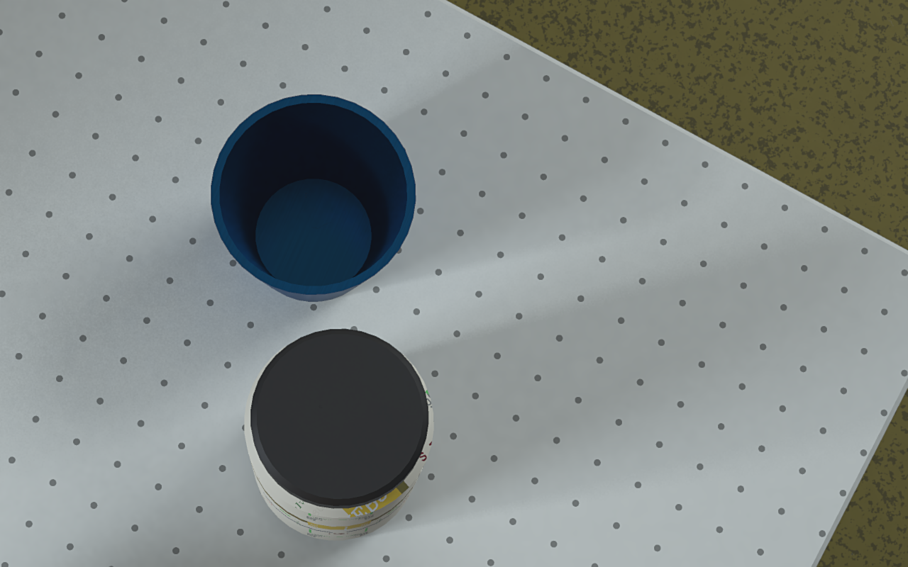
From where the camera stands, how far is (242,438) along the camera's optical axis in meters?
0.871

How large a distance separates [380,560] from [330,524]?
0.302ft

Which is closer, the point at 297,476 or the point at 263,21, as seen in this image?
the point at 297,476

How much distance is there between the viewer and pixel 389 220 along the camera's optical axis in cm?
84.4

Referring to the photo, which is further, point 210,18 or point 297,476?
point 210,18

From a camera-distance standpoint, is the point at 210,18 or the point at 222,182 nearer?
the point at 222,182

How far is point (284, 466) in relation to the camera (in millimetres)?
732

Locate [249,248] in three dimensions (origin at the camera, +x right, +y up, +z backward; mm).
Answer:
(-73, 13, -853)

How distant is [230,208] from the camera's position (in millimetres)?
826

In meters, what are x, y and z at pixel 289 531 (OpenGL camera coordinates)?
(-0.060, -0.090, -0.866)

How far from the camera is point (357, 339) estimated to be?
740mm

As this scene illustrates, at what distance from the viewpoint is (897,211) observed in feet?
5.008

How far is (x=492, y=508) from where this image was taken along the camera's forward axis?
0.872 metres

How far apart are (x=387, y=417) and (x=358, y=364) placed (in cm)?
1.9

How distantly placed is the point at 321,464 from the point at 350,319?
0.154 meters

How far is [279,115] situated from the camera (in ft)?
2.684

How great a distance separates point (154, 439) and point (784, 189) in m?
0.253
